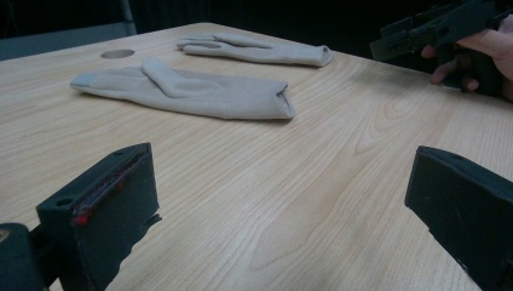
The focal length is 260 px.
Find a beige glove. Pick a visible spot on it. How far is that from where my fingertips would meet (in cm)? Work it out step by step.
Where the fingertips would meet: at (279, 163), depth ~ 11.4 cm
Beige glove: at (242, 47), depth ~ 40.0 cm
Forward = object depth - fingertip depth = 40.0 - 11.4 = 28.6 cm
Right of the fingertips ~ -3.1 cm
Down from the fingertips ~ -15.6 cm
Distance = sqrt(forward**2 + right**2 + down**2) = sqrt(28.6**2 + (-3.1)**2 + (-15.6)**2) = 32.7 cm
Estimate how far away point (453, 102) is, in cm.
29.0
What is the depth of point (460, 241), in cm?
7.3
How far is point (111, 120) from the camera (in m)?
0.250
